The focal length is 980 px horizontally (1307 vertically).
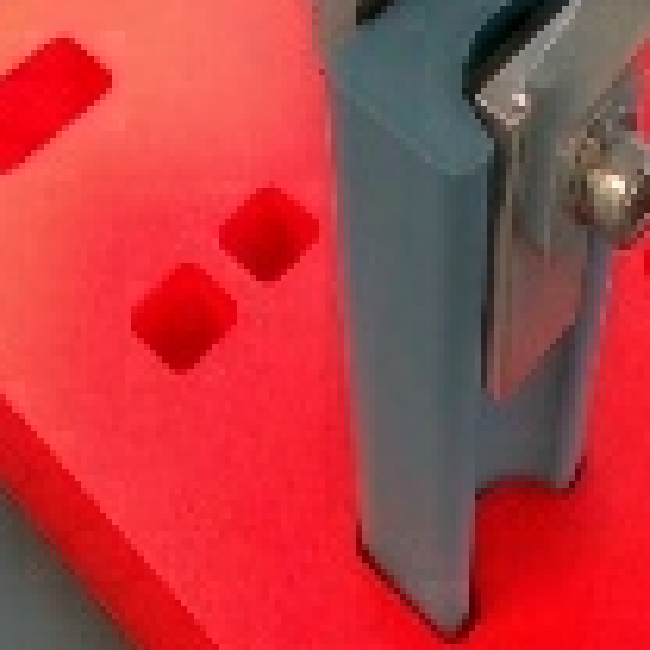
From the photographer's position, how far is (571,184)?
0.395ft

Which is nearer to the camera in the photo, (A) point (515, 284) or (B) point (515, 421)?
(A) point (515, 284)

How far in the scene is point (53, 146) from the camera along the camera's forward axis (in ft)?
0.781

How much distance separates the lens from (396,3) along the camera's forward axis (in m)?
0.130

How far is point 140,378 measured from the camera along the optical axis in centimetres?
19.9

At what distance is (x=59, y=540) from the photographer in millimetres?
230

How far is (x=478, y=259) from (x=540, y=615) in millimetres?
62

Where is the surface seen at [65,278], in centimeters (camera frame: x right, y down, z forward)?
(-5.5, -0.7, 21.5)

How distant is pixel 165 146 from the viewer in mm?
236

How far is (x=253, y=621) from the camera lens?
0.552 feet

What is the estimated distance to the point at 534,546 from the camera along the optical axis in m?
0.172

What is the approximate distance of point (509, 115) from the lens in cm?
11.8

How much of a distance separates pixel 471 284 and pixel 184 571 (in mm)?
75

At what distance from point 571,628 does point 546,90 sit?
0.257 feet

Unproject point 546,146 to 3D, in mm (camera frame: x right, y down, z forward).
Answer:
(27, -16, 118)

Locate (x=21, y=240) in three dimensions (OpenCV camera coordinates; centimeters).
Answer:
(-6.6, -1.3, 22.2)

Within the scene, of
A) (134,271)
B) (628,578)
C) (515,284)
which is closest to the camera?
(515,284)

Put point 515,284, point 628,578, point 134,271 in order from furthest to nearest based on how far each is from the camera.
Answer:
point 134,271 → point 628,578 → point 515,284

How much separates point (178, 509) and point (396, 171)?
80 millimetres

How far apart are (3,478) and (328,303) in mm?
93

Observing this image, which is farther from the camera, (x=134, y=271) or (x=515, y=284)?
(x=134, y=271)

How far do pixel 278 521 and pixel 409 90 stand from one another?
77mm
